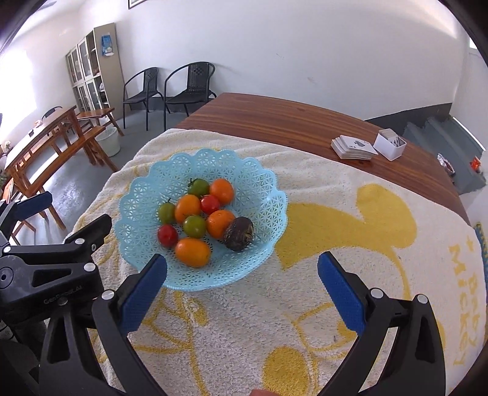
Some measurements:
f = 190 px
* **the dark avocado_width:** 1.2in.
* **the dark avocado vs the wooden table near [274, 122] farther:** The wooden table.
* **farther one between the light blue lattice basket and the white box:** The white box.
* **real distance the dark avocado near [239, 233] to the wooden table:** 15.3in.
